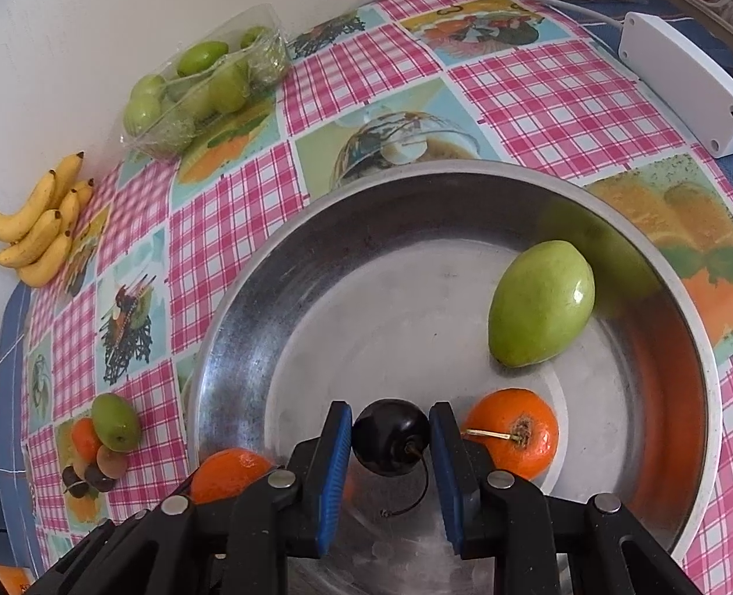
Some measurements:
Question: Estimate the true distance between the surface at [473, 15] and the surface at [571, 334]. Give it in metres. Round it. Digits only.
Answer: 0.30

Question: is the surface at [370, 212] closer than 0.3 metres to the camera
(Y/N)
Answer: Y

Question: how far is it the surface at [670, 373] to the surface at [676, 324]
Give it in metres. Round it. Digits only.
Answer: 0.02

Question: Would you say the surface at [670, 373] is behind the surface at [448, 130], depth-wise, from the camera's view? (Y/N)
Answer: N

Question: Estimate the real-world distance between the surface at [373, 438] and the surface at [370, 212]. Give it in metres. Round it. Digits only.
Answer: 0.11

